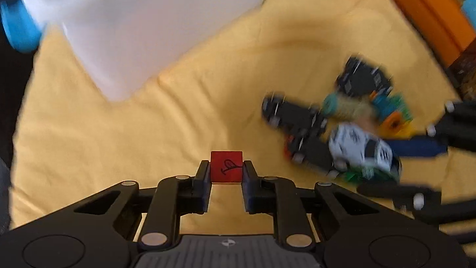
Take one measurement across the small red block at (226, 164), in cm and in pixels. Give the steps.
Real span ≈ 2.1 cm
Edge pixels: (226, 150), (226, 183)
Span in the image = 183 - 150 = 33 px
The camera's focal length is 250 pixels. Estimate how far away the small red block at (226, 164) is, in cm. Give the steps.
Distance = focal length * real span / span in the image = 250 * 2.1 / 33 = 15.9 cm
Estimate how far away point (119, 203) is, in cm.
7.7
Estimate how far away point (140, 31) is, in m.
0.174
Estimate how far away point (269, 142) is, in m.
0.217
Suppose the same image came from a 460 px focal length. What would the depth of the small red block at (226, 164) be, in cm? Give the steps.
Distance = focal length * real span / span in the image = 460 * 2.1 / 33 = 29.3 cm
